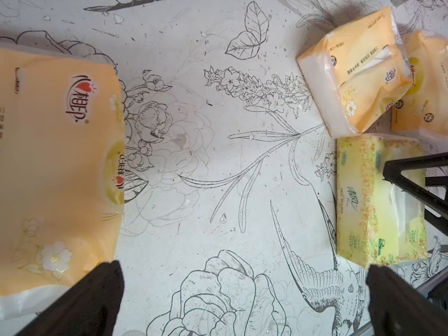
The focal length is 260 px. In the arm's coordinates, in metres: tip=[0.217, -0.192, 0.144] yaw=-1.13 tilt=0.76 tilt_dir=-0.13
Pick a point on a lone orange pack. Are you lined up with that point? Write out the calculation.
Lone orange pack: at (2, 176)
Spot straight below the gripper: (170, 221)
Offset right in the picture: about -0.095 m
Offset up in the picture: about 0.035 m
Picture right, in the arm's axes = (cos(yaw), sin(yaw)) = (cos(-1.13), sin(-1.13)) = (0.427, -0.904)
Picture up, in the arm's axes = (-sin(yaw), cos(yaw)) = (0.904, 0.427)
Move = offset right * picture right + offset up * picture up = -0.095 * (0.427, -0.904) + 0.035 * (0.904, 0.427) = (-0.009, 0.101) m
New position = tip + move = (0.217, -0.192) + (-0.009, 0.101) = (0.208, -0.091) m
Distance to move = sqrt((-0.009)^2 + 0.101^2) = 0.101 m
Lined up (within 0.02 m)? 0.101 >= 0.02, so no
